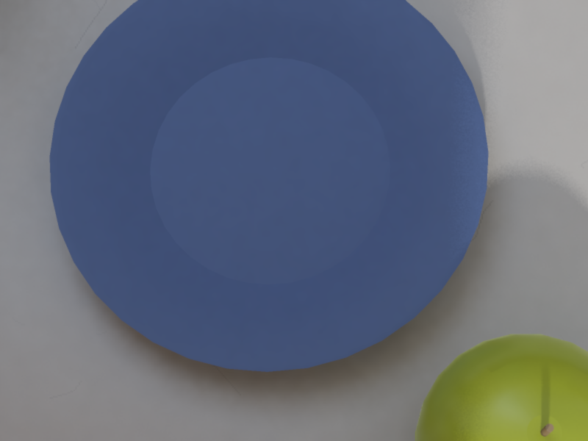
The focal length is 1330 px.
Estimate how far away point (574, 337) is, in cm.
48.8
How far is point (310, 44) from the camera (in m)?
0.517
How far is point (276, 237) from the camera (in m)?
0.497
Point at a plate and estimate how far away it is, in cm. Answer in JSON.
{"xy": [268, 174], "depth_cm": 50.5}
